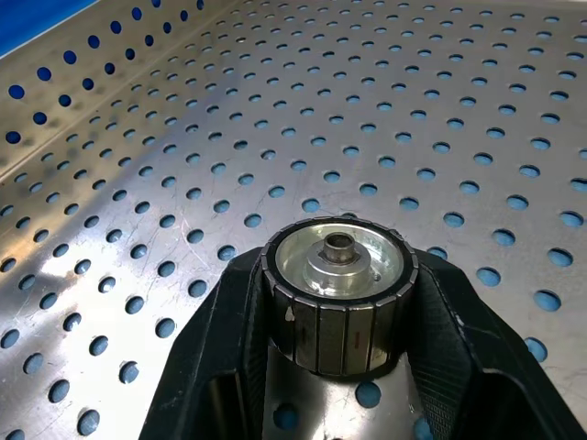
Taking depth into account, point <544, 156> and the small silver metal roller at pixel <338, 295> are 107 mm apart.
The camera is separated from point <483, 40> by 180 mm.
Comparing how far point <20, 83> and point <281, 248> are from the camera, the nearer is point <281, 248>.
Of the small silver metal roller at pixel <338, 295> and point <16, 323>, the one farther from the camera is point <16, 323>.
